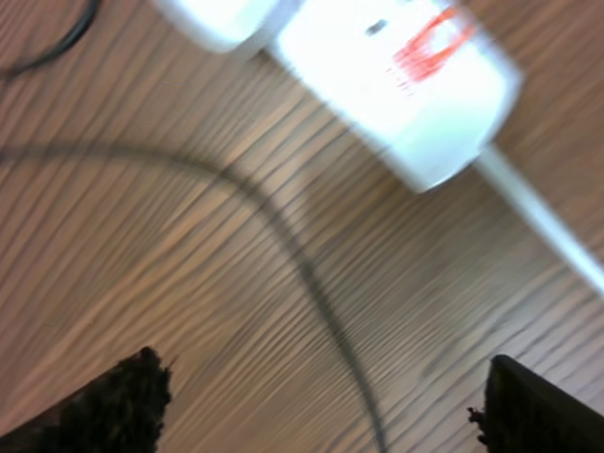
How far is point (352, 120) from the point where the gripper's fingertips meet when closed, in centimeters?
12.4

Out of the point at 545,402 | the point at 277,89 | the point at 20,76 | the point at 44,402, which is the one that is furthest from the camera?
the point at 44,402

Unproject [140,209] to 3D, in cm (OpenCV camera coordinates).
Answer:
(-9.2, -1.0, 24.1)

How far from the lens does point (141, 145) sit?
0.759ft

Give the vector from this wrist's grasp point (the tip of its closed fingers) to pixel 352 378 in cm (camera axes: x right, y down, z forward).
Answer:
(2.5, 5.8, 15.1)

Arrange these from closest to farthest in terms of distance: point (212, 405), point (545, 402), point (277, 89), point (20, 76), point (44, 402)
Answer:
point (545, 402)
point (277, 89)
point (20, 76)
point (212, 405)
point (44, 402)

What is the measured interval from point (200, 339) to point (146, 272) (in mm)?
52

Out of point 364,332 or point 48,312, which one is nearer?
point 364,332

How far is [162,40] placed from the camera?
216 mm

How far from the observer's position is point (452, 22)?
17.2cm

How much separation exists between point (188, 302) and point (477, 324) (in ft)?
0.559

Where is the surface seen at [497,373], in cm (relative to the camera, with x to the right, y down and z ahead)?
(4.4, 3.3, 8.8)

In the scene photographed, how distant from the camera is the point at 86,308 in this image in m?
0.263

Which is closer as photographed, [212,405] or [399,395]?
[399,395]

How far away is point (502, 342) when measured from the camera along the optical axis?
226 millimetres

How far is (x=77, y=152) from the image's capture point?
0.783 feet

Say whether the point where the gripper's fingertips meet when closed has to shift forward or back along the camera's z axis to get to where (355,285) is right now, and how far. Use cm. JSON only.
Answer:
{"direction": "forward", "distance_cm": 13.7}

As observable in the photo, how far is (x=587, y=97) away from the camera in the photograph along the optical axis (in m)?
0.189

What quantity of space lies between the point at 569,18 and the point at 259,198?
6.95 inches

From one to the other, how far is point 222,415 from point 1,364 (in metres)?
0.151

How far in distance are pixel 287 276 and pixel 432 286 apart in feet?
0.270

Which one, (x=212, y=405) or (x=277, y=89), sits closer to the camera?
(x=277, y=89)

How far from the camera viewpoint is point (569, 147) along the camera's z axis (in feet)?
0.642

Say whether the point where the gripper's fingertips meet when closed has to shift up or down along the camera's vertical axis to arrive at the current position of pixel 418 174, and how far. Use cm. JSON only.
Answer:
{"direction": "up", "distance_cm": 5.8}

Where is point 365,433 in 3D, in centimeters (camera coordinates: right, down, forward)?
(4.0, 13.1, 25.4)

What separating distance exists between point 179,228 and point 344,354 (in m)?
0.122

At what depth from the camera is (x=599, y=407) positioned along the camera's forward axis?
22.6 centimetres
